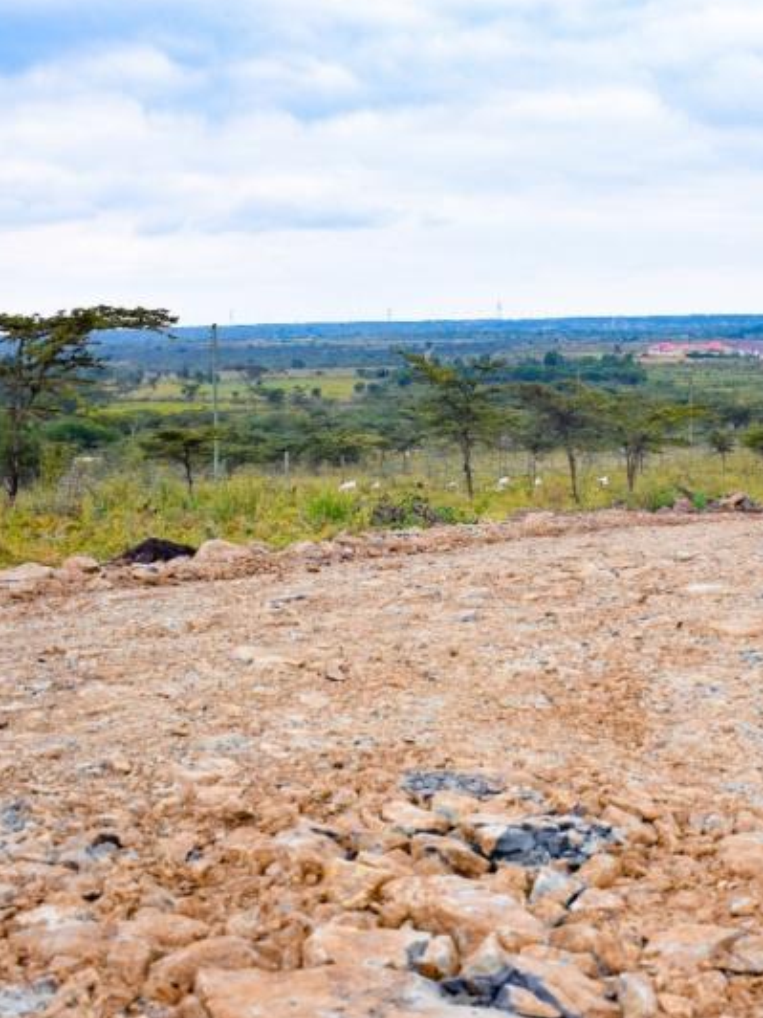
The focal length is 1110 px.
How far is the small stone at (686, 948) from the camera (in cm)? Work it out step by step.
Opposite edges: (650, 938), (735, 938)
Actual size ≈ 21.1 cm
Size in pixels = 735 - 650 = 85 px
Distance = focal length × actual size / size in pixels = 1110 × 21.1 / 85 = 275.5 cm
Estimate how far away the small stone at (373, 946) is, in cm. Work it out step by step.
Opposite edges: (306, 937), (427, 941)
Actual size ≈ 29.3 cm
Size in pixels = √((427 - 306)² + (941 - 937)²) = 121 px
Distance = focal length × actual size / size in pixels = 1110 × 29.3 / 121 = 268.8 cm
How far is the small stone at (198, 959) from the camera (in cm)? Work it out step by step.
Opposite edges: (146, 987), (255, 946)
Actual size ≈ 27.3 cm
Size in pixels = √((255 - 146)² + (987 - 946)²) = 116 px
Distance = focal length × actual size / size in pixels = 1110 × 27.3 / 116 = 261.2 cm
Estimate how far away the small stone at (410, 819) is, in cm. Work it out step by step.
Opposite edges: (383, 806), (447, 832)
Actual size ≈ 20.9 cm
Size in pixels = √((447 - 383)² + (832 - 806)²) = 69 px
Distance = focal length × actual size / size in pixels = 1110 × 20.9 / 69 = 336.2 cm
